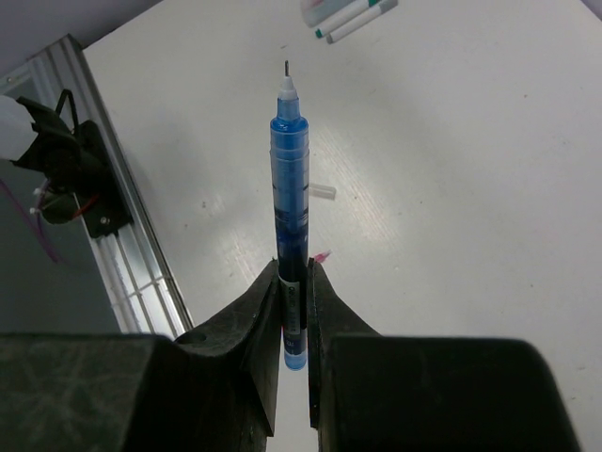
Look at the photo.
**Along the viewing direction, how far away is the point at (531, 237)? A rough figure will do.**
It's 46 centimetres away.

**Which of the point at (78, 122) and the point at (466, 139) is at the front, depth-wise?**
The point at (466, 139) is closer.

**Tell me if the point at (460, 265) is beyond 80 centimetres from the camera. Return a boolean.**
False

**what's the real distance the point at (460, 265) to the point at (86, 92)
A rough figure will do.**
Close to 66 centimetres.

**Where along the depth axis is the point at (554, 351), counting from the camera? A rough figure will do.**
Depth: 43 centimetres.

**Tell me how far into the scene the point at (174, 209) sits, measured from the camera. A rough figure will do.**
About 56 centimetres from the camera.

